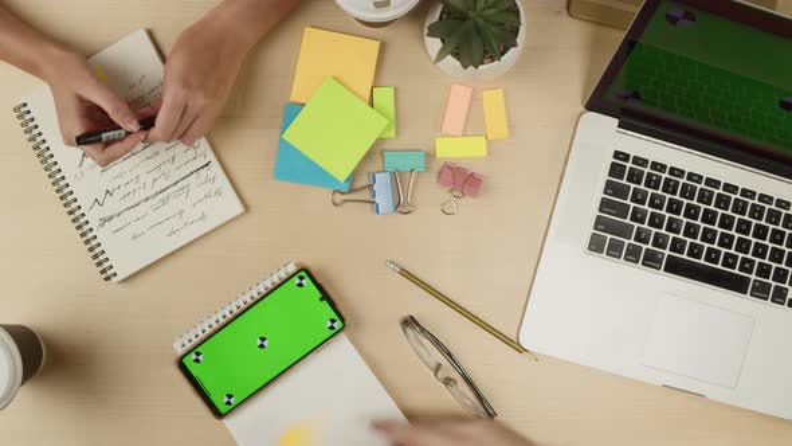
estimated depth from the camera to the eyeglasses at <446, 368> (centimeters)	81.4
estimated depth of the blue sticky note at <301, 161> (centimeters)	81.3
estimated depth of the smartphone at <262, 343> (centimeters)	80.1
